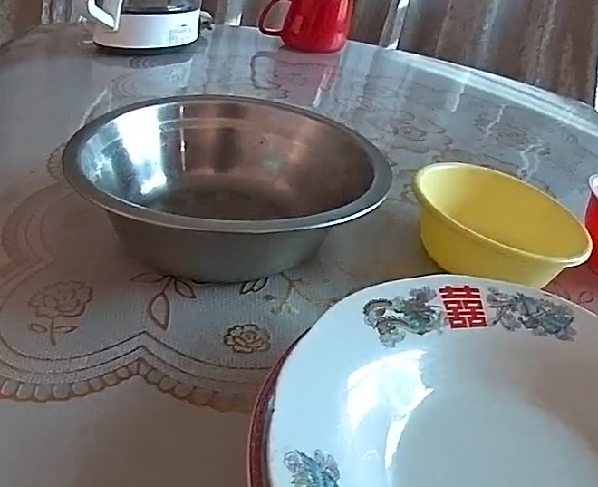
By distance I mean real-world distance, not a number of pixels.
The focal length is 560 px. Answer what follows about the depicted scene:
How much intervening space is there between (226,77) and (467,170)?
0.326 m

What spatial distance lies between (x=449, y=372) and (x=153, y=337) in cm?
13.2

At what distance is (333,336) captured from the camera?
0.202 metres

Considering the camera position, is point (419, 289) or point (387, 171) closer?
point (419, 289)

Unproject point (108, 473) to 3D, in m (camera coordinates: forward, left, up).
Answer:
(0.182, 0.073, -0.077)

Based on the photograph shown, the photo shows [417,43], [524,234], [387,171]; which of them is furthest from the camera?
[417,43]

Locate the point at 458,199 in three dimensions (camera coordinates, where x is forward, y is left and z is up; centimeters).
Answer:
(36.4, -10.4, 3.2)

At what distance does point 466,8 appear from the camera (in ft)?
5.759

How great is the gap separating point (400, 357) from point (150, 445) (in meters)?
0.103

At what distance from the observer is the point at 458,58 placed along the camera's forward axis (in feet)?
6.022

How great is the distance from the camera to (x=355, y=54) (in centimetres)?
78.7

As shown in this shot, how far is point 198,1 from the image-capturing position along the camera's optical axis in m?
1.780

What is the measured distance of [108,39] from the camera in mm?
624

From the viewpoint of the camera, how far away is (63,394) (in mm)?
210

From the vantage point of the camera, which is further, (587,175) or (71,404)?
(587,175)

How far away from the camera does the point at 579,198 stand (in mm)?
494

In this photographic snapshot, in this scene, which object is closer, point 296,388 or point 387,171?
point 296,388

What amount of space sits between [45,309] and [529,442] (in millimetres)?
233

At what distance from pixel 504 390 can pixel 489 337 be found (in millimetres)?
24

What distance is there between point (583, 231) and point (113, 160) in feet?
0.940

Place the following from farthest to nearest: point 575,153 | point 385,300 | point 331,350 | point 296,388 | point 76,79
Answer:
1. point 575,153
2. point 76,79
3. point 385,300
4. point 331,350
5. point 296,388

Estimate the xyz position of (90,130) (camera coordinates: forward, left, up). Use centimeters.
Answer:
(29.8, 12.0, 6.9)

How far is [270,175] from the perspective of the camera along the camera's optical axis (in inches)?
13.57
